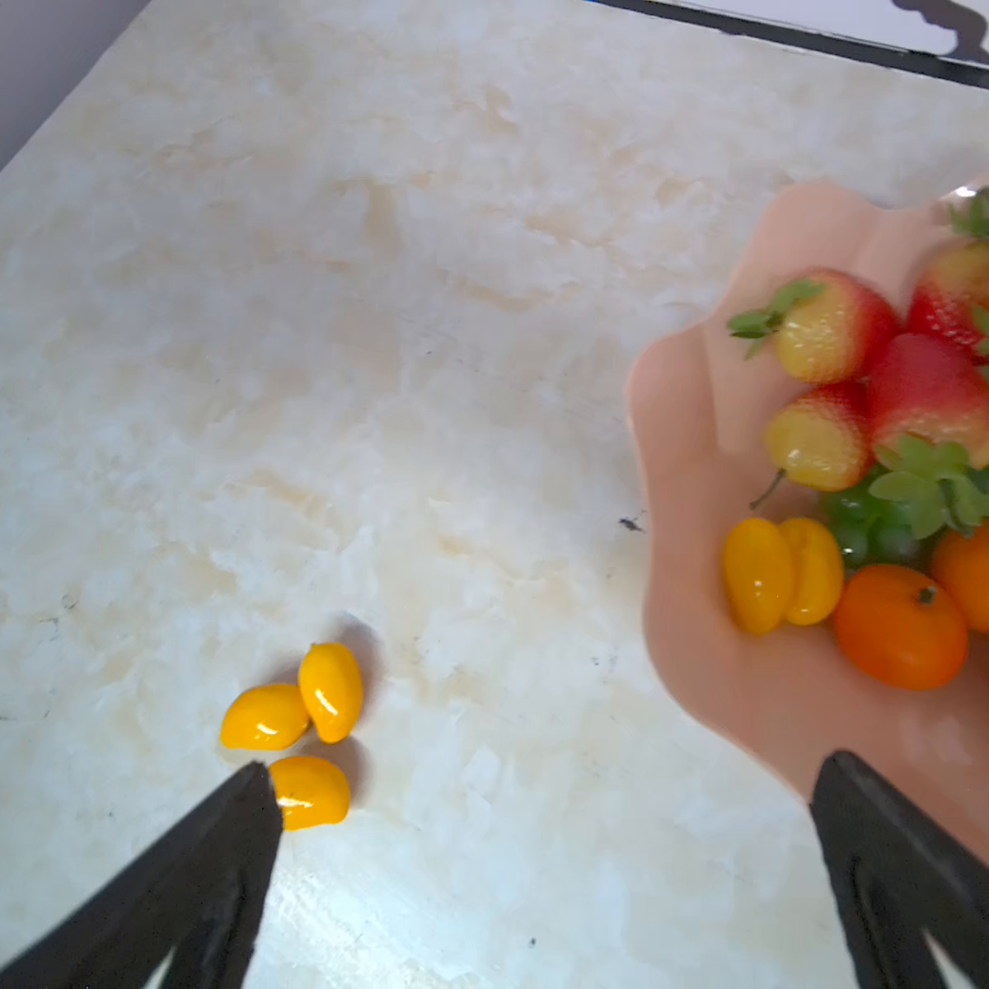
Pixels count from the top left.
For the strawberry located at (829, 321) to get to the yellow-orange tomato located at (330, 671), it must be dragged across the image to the left.
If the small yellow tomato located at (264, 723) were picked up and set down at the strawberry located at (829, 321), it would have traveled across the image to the right.
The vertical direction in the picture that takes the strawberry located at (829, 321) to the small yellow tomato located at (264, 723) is down.
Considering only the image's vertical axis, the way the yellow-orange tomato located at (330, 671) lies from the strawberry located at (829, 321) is down.
